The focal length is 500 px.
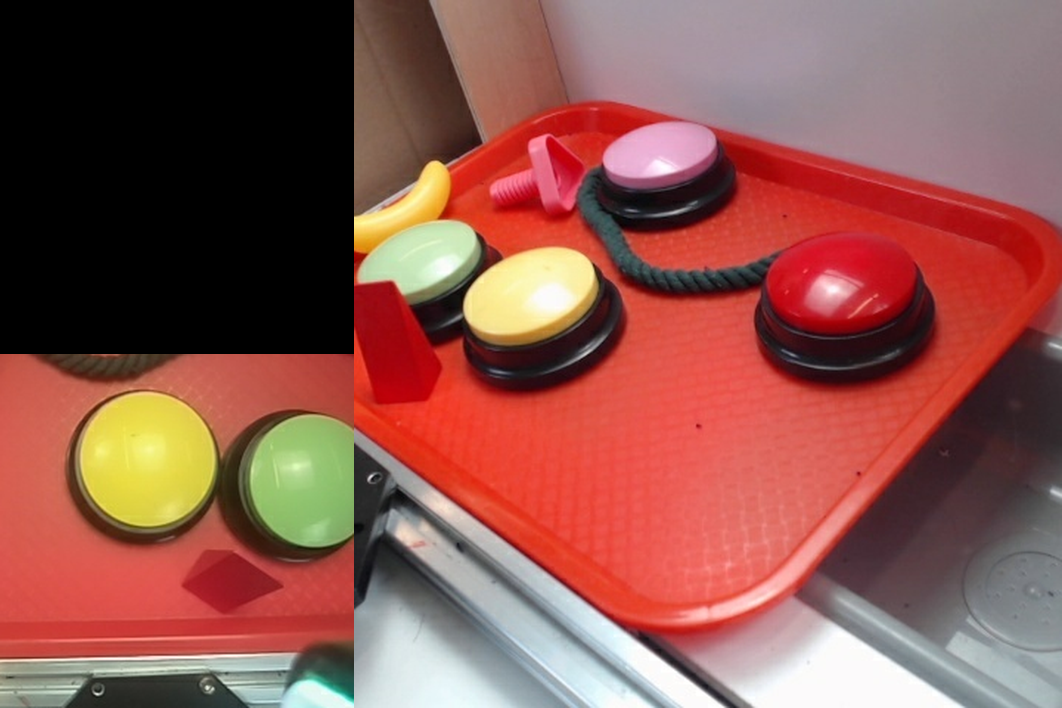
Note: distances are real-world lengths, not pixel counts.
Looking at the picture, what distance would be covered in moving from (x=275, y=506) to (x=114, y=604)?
0.11m

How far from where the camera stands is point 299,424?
27.2 centimetres

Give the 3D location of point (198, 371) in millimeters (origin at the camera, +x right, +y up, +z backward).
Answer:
(13, 95, -299)

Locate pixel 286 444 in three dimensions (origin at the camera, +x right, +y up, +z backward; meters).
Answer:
(0.058, 0.046, -0.270)

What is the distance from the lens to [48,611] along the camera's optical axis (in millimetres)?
282

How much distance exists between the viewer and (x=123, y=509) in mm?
263

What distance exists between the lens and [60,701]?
278mm

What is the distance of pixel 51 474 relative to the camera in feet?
0.94

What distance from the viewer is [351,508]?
0.903 feet

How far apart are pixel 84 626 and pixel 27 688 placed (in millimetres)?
49

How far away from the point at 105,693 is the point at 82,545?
85mm

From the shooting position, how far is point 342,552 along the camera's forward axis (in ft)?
1.00

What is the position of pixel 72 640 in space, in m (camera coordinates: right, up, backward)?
(-0.058, -0.062, -0.273)

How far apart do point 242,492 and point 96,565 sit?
93 millimetres

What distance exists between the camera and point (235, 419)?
0.986 ft

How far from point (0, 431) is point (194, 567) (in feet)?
0.46

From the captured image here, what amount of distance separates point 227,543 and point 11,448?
5.52 inches

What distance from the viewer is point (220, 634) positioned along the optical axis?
287 mm
